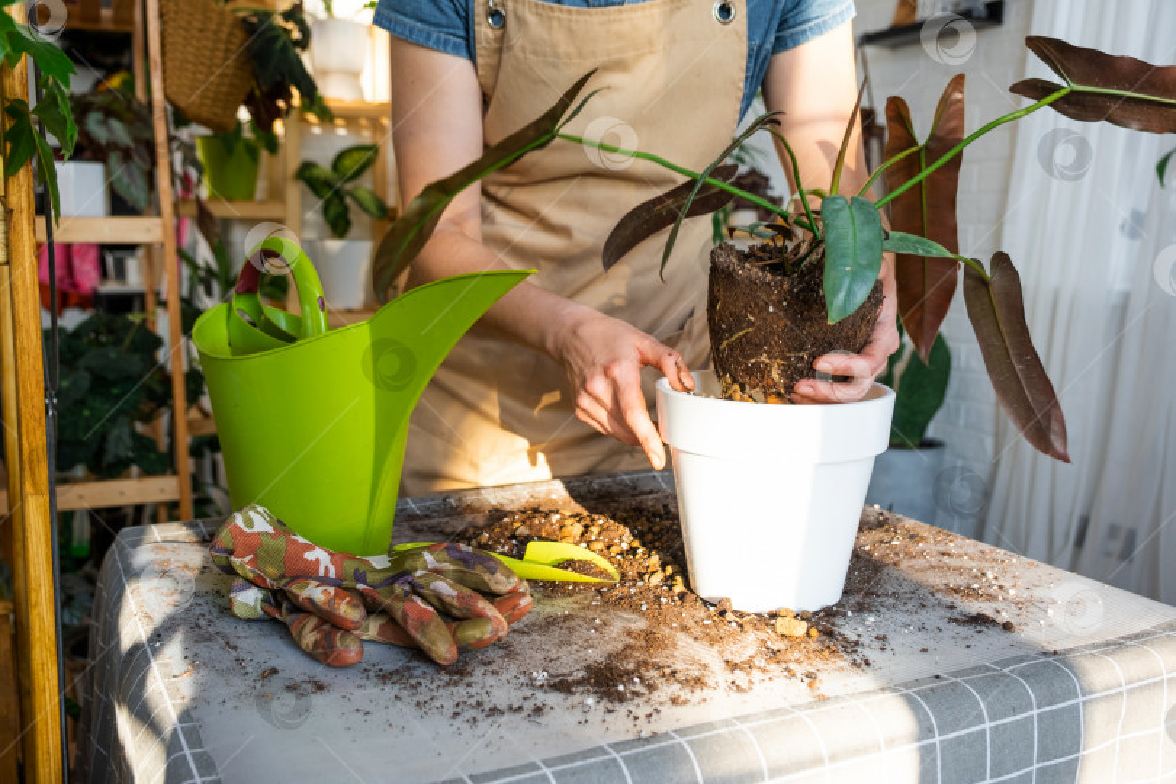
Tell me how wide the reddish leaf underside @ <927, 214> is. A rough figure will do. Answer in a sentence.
The real-world width of the reddish leaf underside @ <927, 214> is close to 5cm.
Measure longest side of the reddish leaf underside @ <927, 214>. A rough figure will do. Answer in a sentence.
From one end to the other, the reddish leaf underside @ <927, 214> is roughly 23cm.
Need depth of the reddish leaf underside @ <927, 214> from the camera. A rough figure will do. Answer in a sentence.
The reddish leaf underside @ <927, 214> has a depth from the camera of 115cm.
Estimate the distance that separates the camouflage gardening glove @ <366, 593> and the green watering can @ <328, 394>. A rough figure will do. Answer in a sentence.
The segment joining the camouflage gardening glove @ <366, 593> and the green watering can @ <328, 394> has a length of 15cm.
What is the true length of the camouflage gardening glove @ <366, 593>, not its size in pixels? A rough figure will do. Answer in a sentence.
Along its longest axis, the camouflage gardening glove @ <366, 593> measures 22cm.
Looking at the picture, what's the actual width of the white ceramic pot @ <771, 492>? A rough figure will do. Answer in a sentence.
The width across the white ceramic pot @ <771, 492> works out to 14cm.
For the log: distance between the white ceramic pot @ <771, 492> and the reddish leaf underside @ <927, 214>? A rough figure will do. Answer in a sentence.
The Euclidean distance from the white ceramic pot @ <771, 492> to the reddish leaf underside @ <927, 214> measures 29cm.
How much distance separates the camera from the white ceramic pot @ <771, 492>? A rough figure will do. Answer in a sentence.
The distance from the camera to the white ceramic pot @ <771, 492> is 102cm.
